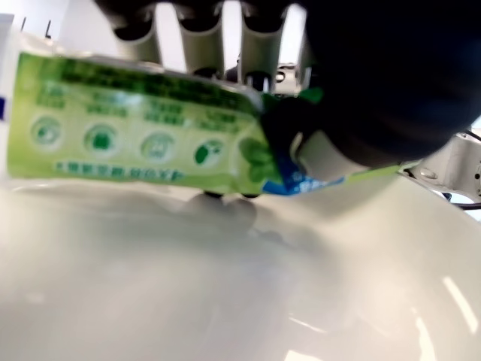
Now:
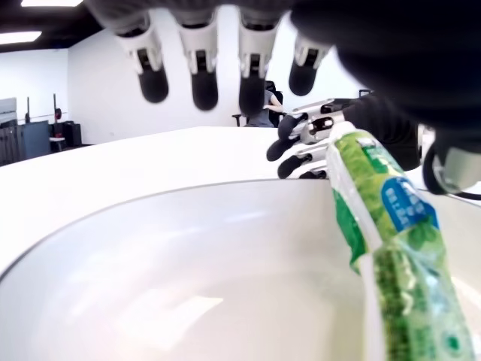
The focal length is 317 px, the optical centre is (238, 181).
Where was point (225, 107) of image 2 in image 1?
hidden
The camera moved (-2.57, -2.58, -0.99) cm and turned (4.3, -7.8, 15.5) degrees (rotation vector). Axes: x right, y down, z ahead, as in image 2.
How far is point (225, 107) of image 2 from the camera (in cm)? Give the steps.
Same point in image 1: hidden, so can't triangulate
Estimated depth ~ 412.9 cm
